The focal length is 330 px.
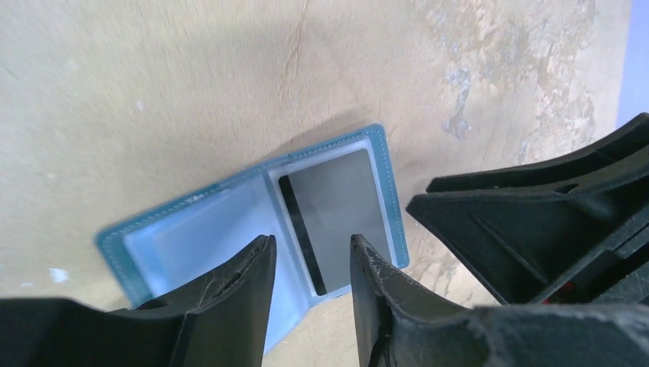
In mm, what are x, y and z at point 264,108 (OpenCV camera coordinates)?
(-35, -42, 177)

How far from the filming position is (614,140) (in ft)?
0.54

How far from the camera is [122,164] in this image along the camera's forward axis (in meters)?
0.15

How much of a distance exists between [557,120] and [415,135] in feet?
0.74

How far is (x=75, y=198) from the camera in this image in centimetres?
13.9

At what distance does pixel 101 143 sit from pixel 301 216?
4.07 inches

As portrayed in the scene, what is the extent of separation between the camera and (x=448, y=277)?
304 mm

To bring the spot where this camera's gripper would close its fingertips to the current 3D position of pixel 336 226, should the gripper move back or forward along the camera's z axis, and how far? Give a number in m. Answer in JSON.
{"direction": "forward", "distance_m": 0.049}

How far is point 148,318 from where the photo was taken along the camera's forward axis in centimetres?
4.1

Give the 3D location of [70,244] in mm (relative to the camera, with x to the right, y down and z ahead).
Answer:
(-112, 25, 141)

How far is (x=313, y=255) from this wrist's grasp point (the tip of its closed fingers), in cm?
5.4

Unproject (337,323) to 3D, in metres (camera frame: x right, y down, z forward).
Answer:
(0.006, 0.099, 0.238)

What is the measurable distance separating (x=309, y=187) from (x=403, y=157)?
88 millimetres

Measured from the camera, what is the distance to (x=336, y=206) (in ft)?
0.64

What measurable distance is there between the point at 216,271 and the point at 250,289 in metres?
0.01

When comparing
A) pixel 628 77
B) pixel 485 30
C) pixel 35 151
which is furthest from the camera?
pixel 628 77

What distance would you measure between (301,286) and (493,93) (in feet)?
0.76

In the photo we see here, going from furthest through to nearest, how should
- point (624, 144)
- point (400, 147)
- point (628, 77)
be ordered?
1. point (628, 77)
2. point (400, 147)
3. point (624, 144)

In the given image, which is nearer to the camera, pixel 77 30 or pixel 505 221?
pixel 77 30

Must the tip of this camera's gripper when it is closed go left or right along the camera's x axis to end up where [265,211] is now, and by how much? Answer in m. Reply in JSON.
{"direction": "left", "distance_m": 0.028}

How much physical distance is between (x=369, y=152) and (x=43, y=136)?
0.15 metres

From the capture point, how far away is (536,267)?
0.518 ft

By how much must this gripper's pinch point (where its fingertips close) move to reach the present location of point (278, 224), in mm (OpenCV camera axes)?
(-21, -3, 41)

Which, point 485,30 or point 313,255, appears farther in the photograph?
point 485,30

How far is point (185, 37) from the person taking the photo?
0.15 metres

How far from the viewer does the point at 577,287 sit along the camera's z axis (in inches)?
6.03

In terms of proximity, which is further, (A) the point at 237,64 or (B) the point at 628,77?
(B) the point at 628,77
